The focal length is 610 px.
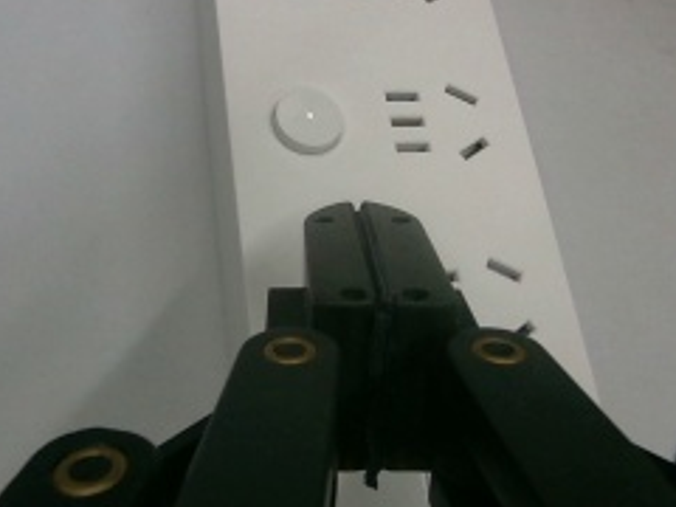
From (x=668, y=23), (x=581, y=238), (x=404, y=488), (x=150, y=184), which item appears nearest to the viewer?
(x=404, y=488)

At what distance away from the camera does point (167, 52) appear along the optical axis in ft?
0.540

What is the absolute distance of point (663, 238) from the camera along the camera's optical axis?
17.8cm

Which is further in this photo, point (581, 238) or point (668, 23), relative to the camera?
point (668, 23)

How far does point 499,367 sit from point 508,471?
1.6 centimetres

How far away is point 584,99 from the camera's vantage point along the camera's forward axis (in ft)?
0.628

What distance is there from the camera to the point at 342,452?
8.6 cm

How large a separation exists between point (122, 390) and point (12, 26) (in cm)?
10.1

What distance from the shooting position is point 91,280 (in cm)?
13.6

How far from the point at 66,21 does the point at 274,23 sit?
64 mm

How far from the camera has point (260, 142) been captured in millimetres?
124

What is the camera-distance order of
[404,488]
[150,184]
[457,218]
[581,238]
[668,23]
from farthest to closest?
1. [668,23]
2. [581,238]
3. [150,184]
4. [457,218]
5. [404,488]

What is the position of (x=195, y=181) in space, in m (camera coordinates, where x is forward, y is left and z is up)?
(0.152, 0.036, 0.018)

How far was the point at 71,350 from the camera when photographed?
129mm

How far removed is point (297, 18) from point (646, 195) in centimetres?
11.4

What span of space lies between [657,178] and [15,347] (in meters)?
0.179

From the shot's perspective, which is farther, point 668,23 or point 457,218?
point 668,23

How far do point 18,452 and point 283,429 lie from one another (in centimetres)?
8.5

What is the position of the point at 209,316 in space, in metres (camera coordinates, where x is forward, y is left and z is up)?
(0.139, 0.030, -0.015)

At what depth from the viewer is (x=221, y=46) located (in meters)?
0.132

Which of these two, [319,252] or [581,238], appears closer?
[319,252]

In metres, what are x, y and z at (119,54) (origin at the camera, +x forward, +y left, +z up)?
(0.161, 0.058, 0.052)

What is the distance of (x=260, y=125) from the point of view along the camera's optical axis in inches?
4.96
